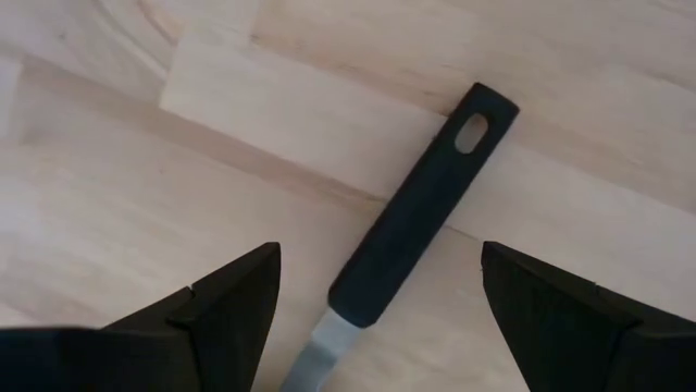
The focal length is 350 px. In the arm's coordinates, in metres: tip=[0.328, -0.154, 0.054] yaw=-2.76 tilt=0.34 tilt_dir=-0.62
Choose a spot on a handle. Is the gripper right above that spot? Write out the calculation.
Handle: at (419, 219)
Where the gripper would land: (394, 236)
Gap right in the picture ≈ 0.010 m
Gap up in the picture ≈ 0.007 m
Picture right, in the arm's axes = (cos(yaw), sin(yaw)) = (cos(-2.76), sin(-2.76)) = (-0.928, -0.372)
Picture up, in the arm's axes = (-sin(yaw), cos(yaw)) = (0.372, -0.928)
Move = gap right × picture right + gap up × picture up = 0.010 × (-0.928, -0.372) + 0.007 × (0.372, -0.928) = (-0.007, -0.010) m
Target = tip + move = (0.328, -0.154) + (-0.007, -0.010) = (0.321, -0.164) m
Length of the move = √((-0.007)² + (-0.010)²) = 0.012 m
Lined up (within 0.02 m)? 0.012 < 0.02, so yes
